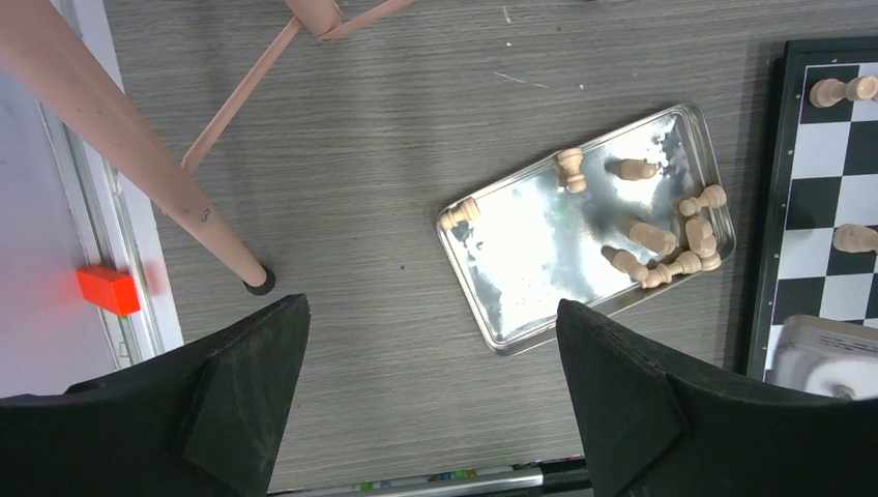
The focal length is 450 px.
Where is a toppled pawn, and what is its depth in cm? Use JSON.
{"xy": [711, 199], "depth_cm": 30.6}
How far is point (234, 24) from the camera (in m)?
0.274
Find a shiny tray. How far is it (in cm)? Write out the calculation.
Pixel: (525, 258)
Endpoints: (461, 285), (719, 176)
Span in pixels = sqrt((719 - 461)^2 + (285 - 176)^2) = 280 px
Real span ≈ 19.6 cm
Distance from the camera = focal length * real span / span in pixels = 450 * 19.6 / 280 = 31.5 cm
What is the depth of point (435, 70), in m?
0.289
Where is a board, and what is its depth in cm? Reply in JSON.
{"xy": [812, 280], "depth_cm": 31.8}
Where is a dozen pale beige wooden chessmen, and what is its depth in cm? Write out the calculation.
Pixel: (465, 212)
Endpoints: (439, 221), (476, 207)
Span in pixels = sqrt((476 - 439)^2 + (221 - 207)^2) = 40 px
Real span ≈ 2.7 cm
Distance from the camera = focal length * real span / span in pixels = 450 * 2.7 / 40 = 30.4 cm
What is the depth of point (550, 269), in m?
0.324
